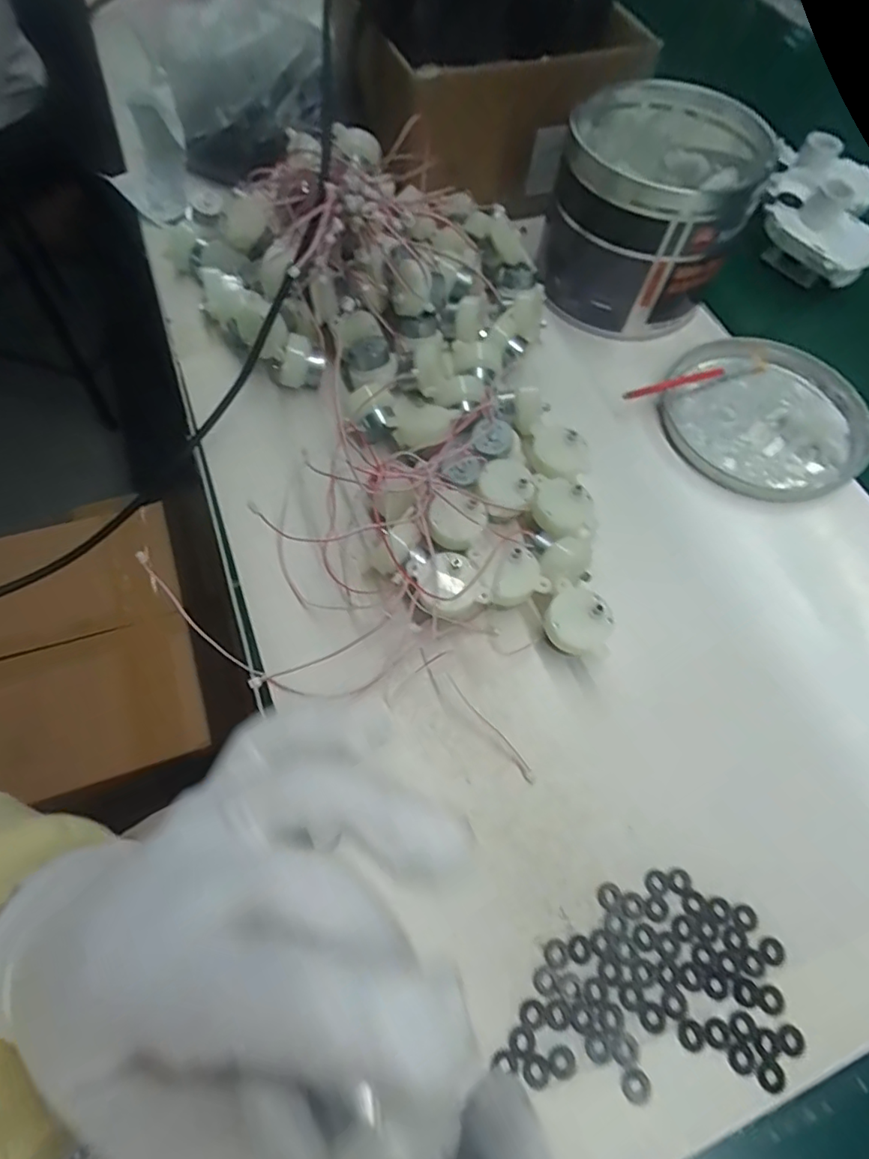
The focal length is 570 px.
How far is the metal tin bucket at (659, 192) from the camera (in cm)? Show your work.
Opposite edges: (686, 82), (626, 339)
Real size ≈ 18.5 cm
Apparent size = √((686 − 626)² + (339 − 82)²) = 264 px
Depth = focal length × real size / apparent size = 570 × 18.5 / 264 = 39.9 cm
